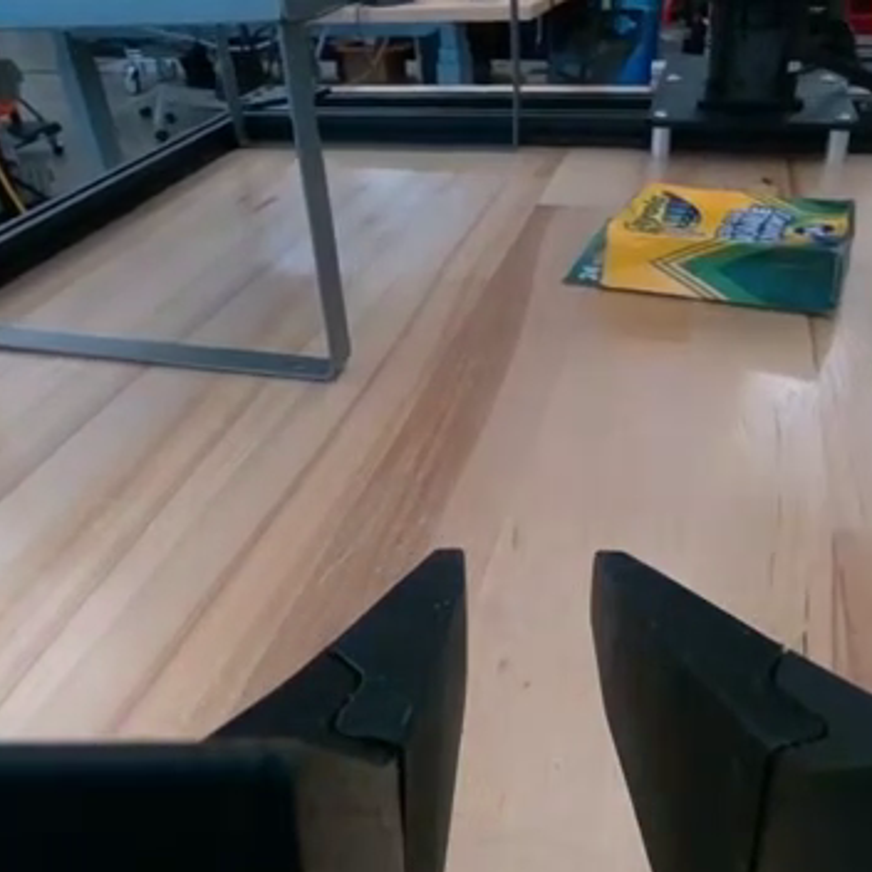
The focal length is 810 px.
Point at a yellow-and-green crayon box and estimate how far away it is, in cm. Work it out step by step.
Location: (746, 248)
Edge pixels: (602, 235), (846, 259)
Span in pixels = sqrt((846 - 602)^2 + (259 - 235)^2) = 245 px
Real span: about 9.9 cm
Distance from the camera = focal length * real span / span in pixels = 810 * 9.9 / 245 = 32.7 cm
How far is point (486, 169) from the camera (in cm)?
51.6
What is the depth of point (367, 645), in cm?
7.7
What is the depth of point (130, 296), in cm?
39.0
